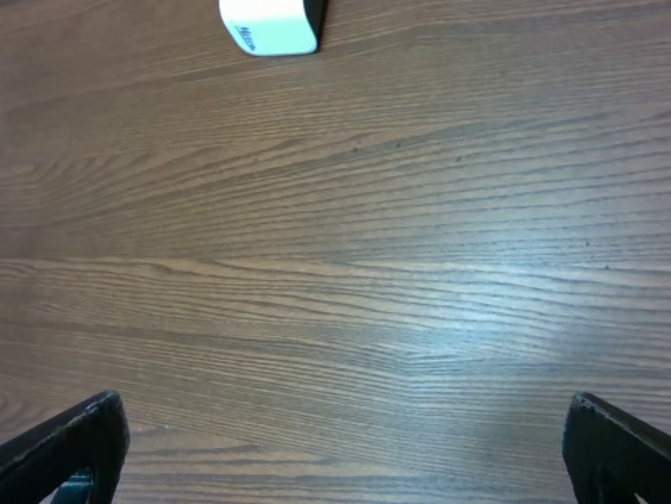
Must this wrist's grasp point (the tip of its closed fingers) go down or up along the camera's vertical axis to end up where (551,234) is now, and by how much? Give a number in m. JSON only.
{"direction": "up", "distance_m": 0.048}

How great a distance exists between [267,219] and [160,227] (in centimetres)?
13.0

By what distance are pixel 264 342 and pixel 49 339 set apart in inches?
10.84

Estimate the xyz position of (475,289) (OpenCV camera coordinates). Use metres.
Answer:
(0.111, 0.029, 0.356)

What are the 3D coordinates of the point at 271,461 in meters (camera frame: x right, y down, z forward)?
(-0.054, 0.180, 0.390)

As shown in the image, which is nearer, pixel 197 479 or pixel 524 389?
pixel 524 389

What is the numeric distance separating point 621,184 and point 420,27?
8.80 inches

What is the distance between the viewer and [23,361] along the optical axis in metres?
0.519

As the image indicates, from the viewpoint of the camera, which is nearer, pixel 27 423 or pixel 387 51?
pixel 387 51

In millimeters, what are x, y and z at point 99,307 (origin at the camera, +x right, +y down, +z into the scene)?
(-255, 60, 493)

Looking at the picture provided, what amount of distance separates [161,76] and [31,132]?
0.695 feet

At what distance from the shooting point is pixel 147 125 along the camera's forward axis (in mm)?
518

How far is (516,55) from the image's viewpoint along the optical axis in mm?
378

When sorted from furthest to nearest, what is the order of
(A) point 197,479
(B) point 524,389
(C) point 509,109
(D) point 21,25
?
(D) point 21,25 > (A) point 197,479 > (C) point 509,109 > (B) point 524,389

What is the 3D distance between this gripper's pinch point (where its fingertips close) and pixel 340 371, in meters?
0.296

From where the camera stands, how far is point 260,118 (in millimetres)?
462

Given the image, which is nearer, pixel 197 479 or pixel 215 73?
pixel 197 479

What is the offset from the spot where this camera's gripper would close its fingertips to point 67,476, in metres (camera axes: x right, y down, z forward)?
(-0.046, 0.004, -0.018)

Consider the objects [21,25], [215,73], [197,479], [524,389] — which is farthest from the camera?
[21,25]

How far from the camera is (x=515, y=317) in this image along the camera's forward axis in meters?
0.342

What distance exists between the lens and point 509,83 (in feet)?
1.234

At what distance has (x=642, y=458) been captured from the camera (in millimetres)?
70

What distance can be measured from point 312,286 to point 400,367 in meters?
0.105

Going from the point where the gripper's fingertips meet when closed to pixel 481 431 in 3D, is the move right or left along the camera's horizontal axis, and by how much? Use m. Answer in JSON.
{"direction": "right", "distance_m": 0.108}

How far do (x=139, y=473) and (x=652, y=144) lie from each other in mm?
526

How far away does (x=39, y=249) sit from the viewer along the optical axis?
0.544 metres

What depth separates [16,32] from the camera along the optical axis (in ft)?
2.123
